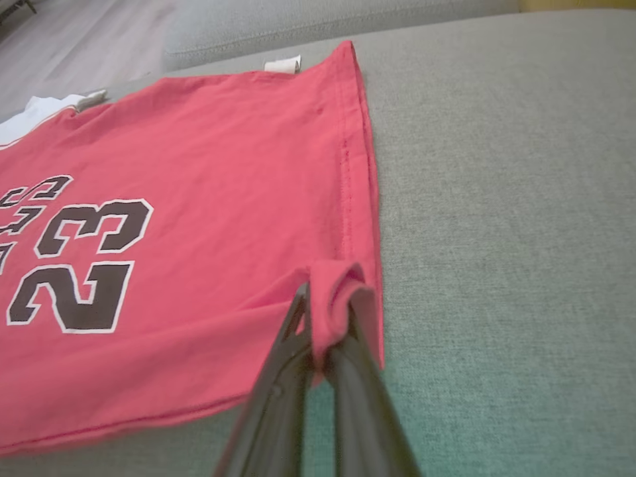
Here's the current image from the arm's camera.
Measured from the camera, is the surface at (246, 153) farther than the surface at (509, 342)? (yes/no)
Yes
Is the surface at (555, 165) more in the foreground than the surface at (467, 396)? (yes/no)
No
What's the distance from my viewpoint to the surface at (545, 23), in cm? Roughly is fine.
30
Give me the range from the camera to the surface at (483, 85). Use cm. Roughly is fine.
24
